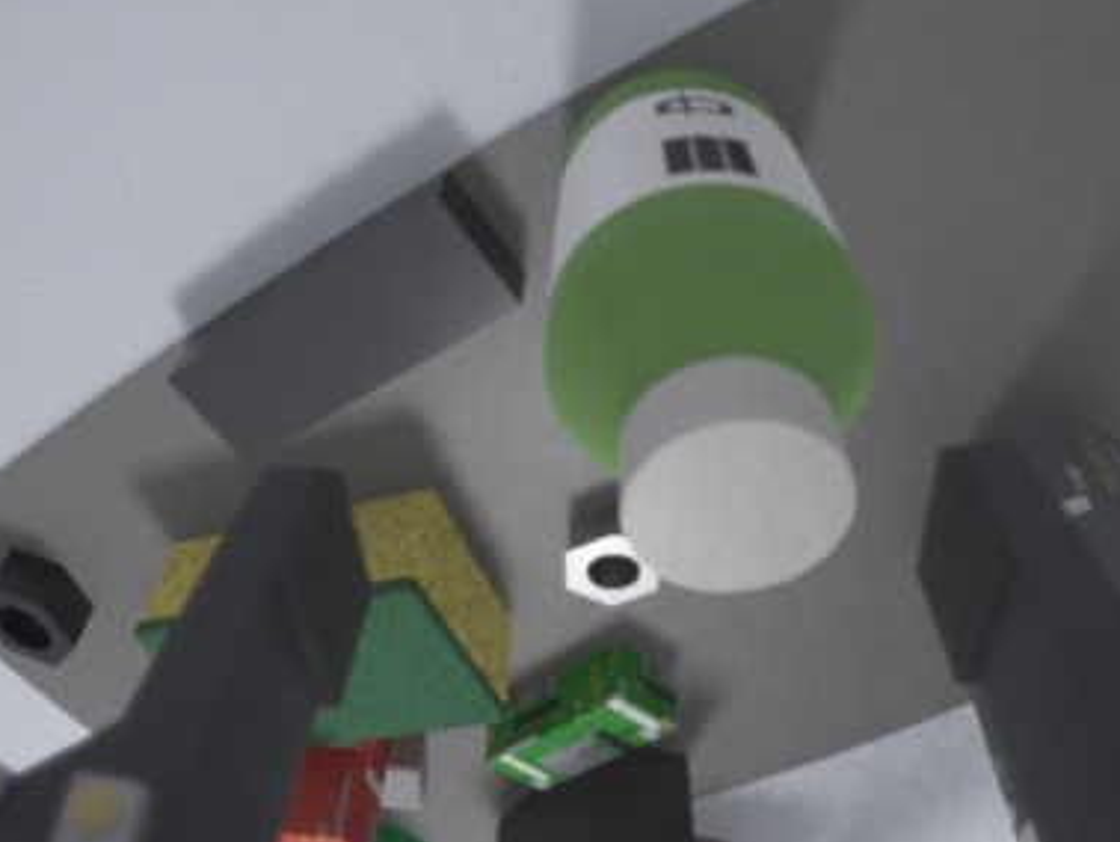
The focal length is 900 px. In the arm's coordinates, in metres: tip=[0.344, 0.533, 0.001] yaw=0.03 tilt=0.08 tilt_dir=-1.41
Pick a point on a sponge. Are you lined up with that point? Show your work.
Sponge: at (410, 635)
Going straight down, the gripper lands at: (635, 393)
Error right in the image ≈ -0.062 m
Error up in the image ≈ -0.115 m
Image right, in the arm's axes = (cos(yaw), sin(yaw)) = (cos(0.03), sin(0.03)) = (1.000, 0.030)
Image up, in the arm's axes = (-sin(yaw), cos(yaw)) = (-0.030, 1.000)
Move = error right * image right + error up * image up = -0.062 * (1.000, 0.030) + (-0.115) * (-0.030, 1.000) = (-0.059, -0.117) m
New position = tip + move = (0.344, 0.533) + (-0.059, -0.117) = (0.285, 0.416) m
Distance to move = sqrt((-0.059)^2 + (-0.117)^2) = 0.131 m
Lined up (within 0.02 m)? 0.131 >= 0.02, so no
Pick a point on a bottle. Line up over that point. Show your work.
Bottle: at (706, 333)
Going straight down, the gripper lands at: (635, 393)
Error right in the image ≈ 0.009 m
Error up in the image ≈ 0.008 m
Image right, in the arm's axes = (cos(yaw), sin(yaw)) = (cos(0.03), sin(0.03)) = (1.000, 0.030)
Image up, in the arm's axes = (-sin(yaw), cos(yaw)) = (-0.030, 1.000)
Move = error right * image right + error up * image up = 0.009 * (1.000, 0.030) + 0.008 * (-0.030, 1.000) = (0.009, 0.008) m
New position = tip + move = (0.344, 0.533) + (0.009, 0.008) = (0.353, 0.541) m
Distance to move = sqrt(0.009^2 + 0.008^2) = 0.012 m
Lined up already (within 0.02 m)? 0.012 < 0.02, so yes
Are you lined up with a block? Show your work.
Block: at (351, 318)
Going straight down, the gripper lands at: (635, 393)
Error right in the image ≈ -0.065 m
Error up in the image ≈ -0.032 m, ignoring height (the point only appears above the landing spot because of the viewpoint)
Image right, in the arm's axes = (cos(yaw), sin(yaw)) = (cos(0.03), sin(0.03)) = (1.000, 0.030)
Image up, in the arm's axes = (-sin(yaw), cos(yaw)) = (-0.030, 1.000)
Move = error right * image right + error up * image up = -0.065 * (1.000, 0.030) + (-0.032) * (-0.030, 1.000) = (-0.064, -0.034) m
New position = tip + move = (0.344, 0.533) + (-0.064, -0.034) = (0.280, 0.499) m
Distance to move = sqrt((-0.064)^2 + (-0.034)^2) = 0.072 m
Lined up (within 0.02 m)? 0.072 >= 0.02, so no
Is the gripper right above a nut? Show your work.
Nut: at (605, 570)
Going straight down, the gripper lands at: (635, 393)
Error right in the image ≈ -0.011 m
Error up in the image ≈ -0.128 m
Image right, in the arm's axes = (cos(yaw), sin(yaw)) = (cos(0.03), sin(0.03)) = (1.000, 0.030)
Image up, in the arm's axes = (-sin(yaw), cos(yaw)) = (-0.030, 1.000)
Move = error right * image right + error up * image up = -0.011 * (1.000, 0.030) + (-0.128) * (-0.030, 1.000) = (-0.007, -0.128) m
New position = tip + move = (0.344, 0.533) + (-0.007, -0.128) = (0.337, 0.405) m
Distance to move = sqrt((-0.007)^2 + (-0.128)^2) = 0.128 m
Lined up (within 0.02 m)? 0.128 >= 0.02, so no
